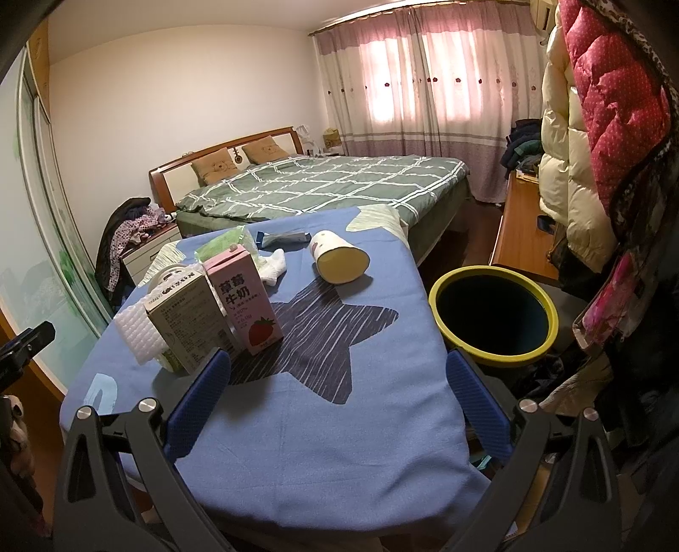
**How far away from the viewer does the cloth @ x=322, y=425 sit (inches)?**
8.5 in

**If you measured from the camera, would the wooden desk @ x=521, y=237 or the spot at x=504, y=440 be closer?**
the spot at x=504, y=440

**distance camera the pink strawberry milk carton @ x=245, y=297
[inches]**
10.5 in

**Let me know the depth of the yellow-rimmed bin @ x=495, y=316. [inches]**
18.5 in

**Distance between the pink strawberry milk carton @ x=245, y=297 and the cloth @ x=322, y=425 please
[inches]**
6.0 in

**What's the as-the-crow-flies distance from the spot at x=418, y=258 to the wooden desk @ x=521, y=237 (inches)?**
24.8 in

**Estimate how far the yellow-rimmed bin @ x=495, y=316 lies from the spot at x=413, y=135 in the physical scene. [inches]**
119.6 in

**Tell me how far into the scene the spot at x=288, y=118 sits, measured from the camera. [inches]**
116.7 in

